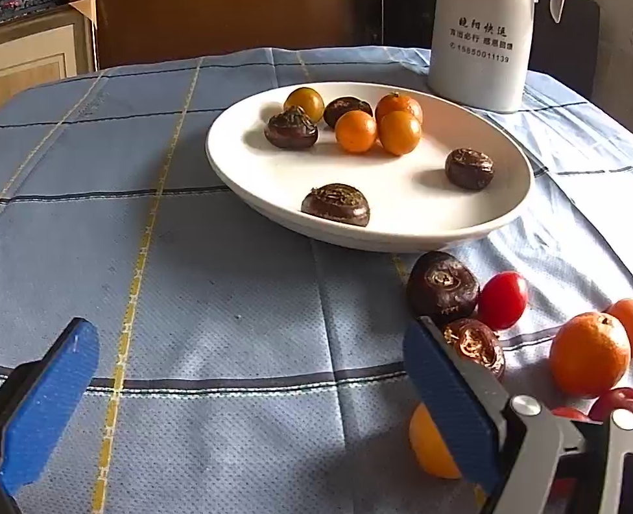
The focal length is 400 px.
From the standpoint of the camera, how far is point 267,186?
28.5 centimetres

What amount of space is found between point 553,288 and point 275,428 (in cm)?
19.6

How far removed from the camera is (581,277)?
0.240 metres

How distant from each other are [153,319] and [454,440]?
6.58 inches

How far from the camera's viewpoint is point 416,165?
1.059 feet

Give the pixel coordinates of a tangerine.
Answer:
(589,354)

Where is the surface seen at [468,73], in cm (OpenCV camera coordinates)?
(20.0, -22.1, 43.9)

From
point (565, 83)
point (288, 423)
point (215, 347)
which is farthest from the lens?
point (565, 83)

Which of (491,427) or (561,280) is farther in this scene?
(561,280)

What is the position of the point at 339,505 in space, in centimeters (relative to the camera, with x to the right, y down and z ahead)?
(1.3, 10.0, 13.8)

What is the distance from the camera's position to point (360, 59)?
57.9 centimetres

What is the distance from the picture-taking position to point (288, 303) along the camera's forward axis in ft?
0.711

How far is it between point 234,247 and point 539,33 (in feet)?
4.745

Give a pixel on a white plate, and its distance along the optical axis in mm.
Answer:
(392, 190), 291 mm

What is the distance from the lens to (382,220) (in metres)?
0.264

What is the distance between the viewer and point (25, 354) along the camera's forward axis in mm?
169

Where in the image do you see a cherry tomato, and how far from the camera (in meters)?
[502,299], 0.196 meters

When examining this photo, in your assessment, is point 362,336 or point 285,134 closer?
point 362,336

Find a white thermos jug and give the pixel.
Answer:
[482,2]

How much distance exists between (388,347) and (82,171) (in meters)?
0.291

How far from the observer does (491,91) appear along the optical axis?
442 millimetres
